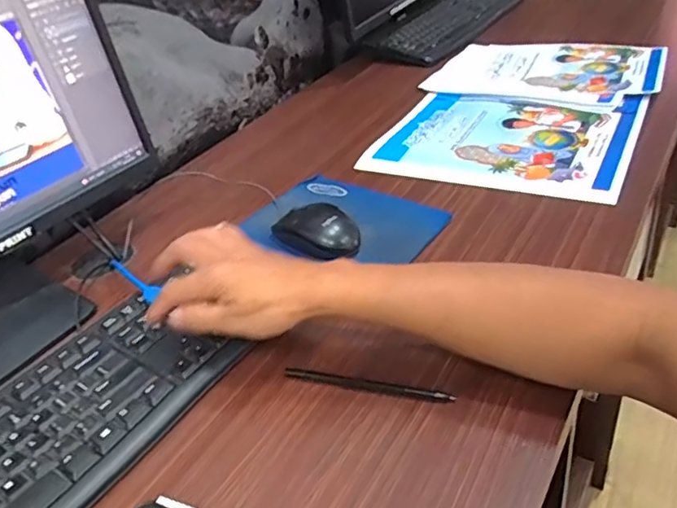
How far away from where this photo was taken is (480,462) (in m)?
0.391

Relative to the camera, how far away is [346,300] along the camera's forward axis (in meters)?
0.428

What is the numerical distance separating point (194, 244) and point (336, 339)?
146 millimetres

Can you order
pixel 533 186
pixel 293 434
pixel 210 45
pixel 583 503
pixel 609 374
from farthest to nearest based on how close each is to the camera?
pixel 583 503, pixel 210 45, pixel 533 186, pixel 293 434, pixel 609 374

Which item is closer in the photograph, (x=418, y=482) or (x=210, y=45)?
(x=418, y=482)

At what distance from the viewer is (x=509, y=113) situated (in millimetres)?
826

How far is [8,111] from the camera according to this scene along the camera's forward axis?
0.545 metres

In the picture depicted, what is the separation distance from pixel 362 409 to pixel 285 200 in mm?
335

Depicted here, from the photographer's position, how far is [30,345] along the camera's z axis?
0.564 m

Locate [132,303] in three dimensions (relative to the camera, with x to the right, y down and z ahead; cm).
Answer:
(-19.6, 4.7, 56.7)

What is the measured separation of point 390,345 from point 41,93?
0.403 m

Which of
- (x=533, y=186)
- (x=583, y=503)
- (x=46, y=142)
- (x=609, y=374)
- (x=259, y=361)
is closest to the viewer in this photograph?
(x=609, y=374)

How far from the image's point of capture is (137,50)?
30.39 inches

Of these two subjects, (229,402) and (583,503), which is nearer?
(229,402)

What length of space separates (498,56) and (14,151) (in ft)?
2.538

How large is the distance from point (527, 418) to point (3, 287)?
1.760 ft

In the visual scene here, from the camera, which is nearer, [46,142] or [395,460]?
[395,460]

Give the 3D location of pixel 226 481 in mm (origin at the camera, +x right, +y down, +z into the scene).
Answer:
(-77, 158, 407)

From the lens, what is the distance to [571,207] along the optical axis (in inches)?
24.10

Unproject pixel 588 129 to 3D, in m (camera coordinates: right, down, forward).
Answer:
(0.343, -0.171, 0.765)

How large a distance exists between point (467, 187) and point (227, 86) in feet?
1.467

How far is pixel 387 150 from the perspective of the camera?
77.6 cm

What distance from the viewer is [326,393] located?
0.456 meters
